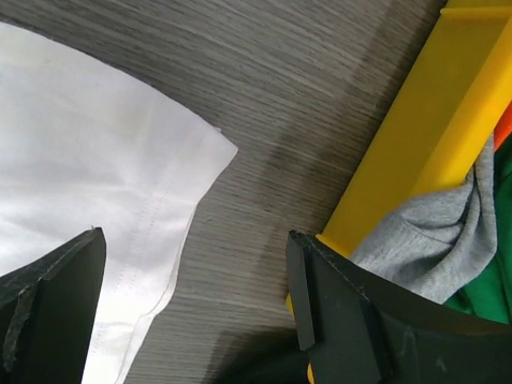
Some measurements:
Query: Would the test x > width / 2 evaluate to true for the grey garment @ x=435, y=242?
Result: Yes
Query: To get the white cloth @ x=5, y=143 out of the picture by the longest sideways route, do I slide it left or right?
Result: Right
